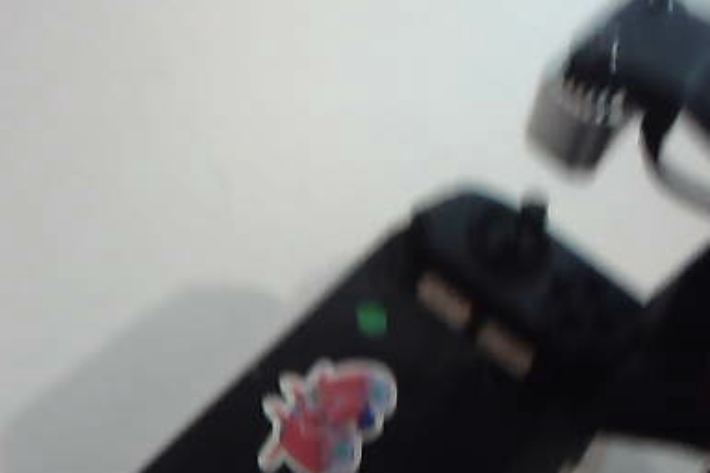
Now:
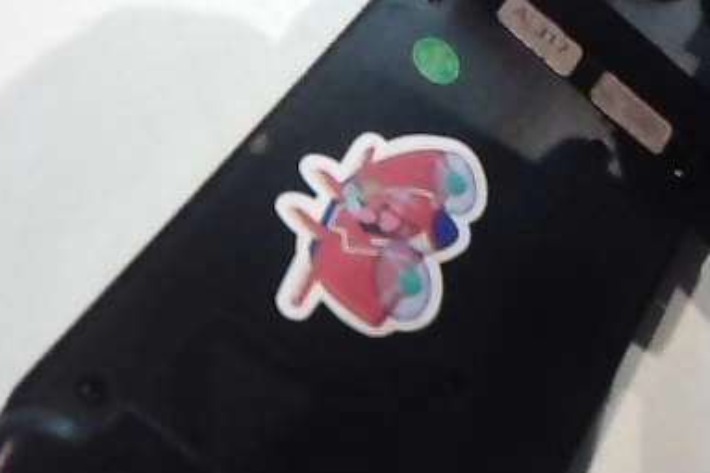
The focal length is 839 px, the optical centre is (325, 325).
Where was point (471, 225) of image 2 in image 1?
[385, 418]
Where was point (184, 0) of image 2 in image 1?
[230, 277]
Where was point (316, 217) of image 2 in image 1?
[285, 412]
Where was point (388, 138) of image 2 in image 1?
[335, 364]
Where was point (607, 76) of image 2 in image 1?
[486, 330]
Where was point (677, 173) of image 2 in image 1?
[538, 389]
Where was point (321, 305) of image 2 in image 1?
[284, 466]
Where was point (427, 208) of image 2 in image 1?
[356, 407]
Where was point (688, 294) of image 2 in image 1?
[575, 465]
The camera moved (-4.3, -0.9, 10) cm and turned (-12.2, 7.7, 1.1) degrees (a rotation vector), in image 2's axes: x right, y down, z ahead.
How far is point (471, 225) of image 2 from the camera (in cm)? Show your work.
Match in image 1: (385, 418)
Lens distortion: small
Without the rotation = (385, 418) rotated by (12.2, -7.7, -1.1) degrees = (272, 238)
Shift in x = 272 − 471 = -199 px
Pixels from centre = 272 − 325 = -53 px
Depth = (focal length × move right − pixels from centre × move ahead) ÷ shift = (839 × (-4.3) − (-53) × 10) ÷ (-199) = (-3607.7 − (-530)) ÷ (-199) = -3077.7 ÷ (-199) = 15.5 cm
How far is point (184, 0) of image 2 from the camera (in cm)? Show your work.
Match in image 1: (230, 277)
Lens distortion: small
Without the rotation = (230, 277) rotated by (12.2, -7.7, -1.1) degrees = (104, 92)
Shift in y = 92 − 0 = 92 px
Pixels from centre = 92 − 325 = -233 px
Depth = (focal length × move down − pixels from centre × move ahead) ÷ shift = (839 × (-0.9) − (-233) × 10) ÷ 92 = (-755.1 − (-2330)) ÷ 92 = 1574.9 ÷ 92 = 17.1 cm
